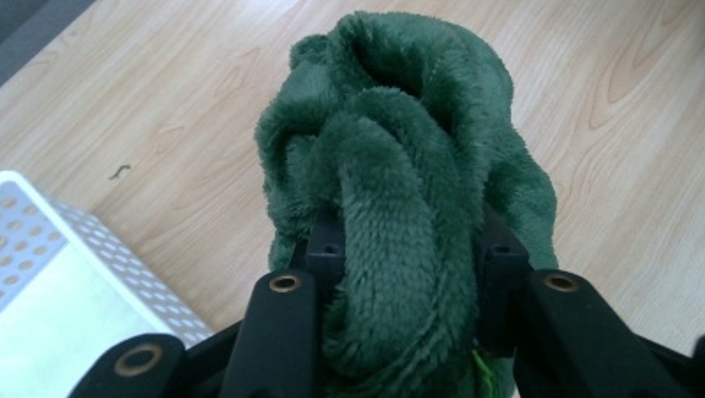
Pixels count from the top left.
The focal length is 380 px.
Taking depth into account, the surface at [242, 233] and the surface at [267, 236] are 2.0 centimeters apart.
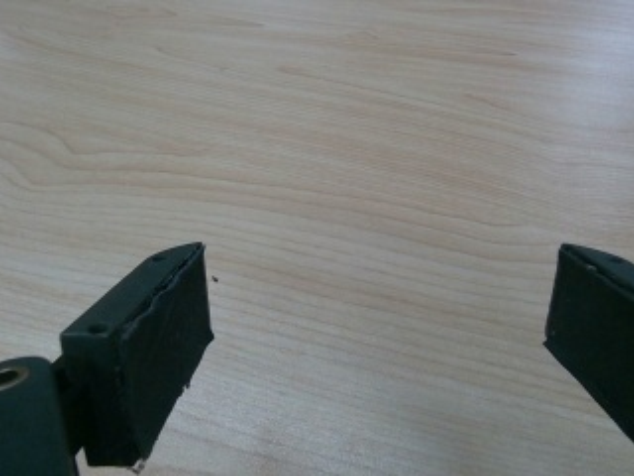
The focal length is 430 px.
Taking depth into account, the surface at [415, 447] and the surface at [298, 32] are 27.4 centimeters apart.
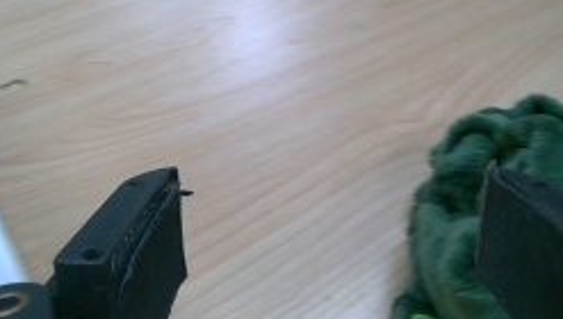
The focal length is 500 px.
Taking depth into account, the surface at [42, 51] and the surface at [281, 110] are 17.4 centimeters apart.
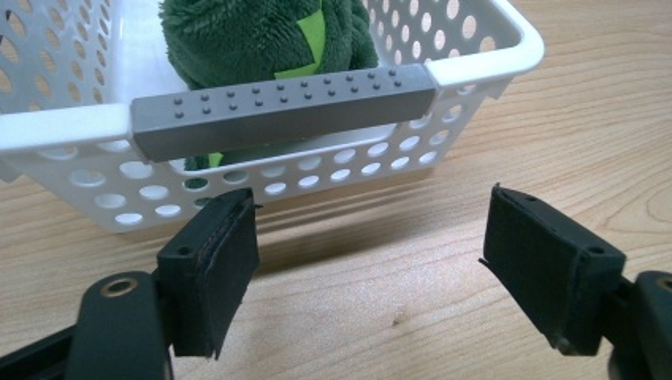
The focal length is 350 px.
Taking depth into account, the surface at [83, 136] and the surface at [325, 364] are 10.6 centimeters apart.
